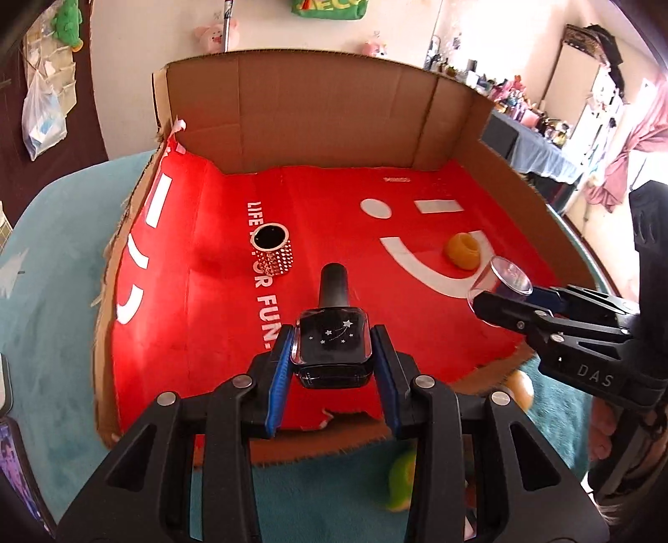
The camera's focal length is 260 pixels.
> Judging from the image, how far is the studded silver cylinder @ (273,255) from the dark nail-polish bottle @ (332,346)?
83 millimetres or so.
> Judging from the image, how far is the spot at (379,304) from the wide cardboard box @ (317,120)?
194 millimetres or so.
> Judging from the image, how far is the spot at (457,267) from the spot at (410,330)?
88 millimetres or so.
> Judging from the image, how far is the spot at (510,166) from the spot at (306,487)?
347 millimetres or so.
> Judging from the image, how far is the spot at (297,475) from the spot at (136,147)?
1512 millimetres or so.
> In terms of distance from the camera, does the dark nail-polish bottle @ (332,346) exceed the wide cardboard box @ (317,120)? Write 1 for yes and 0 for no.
0
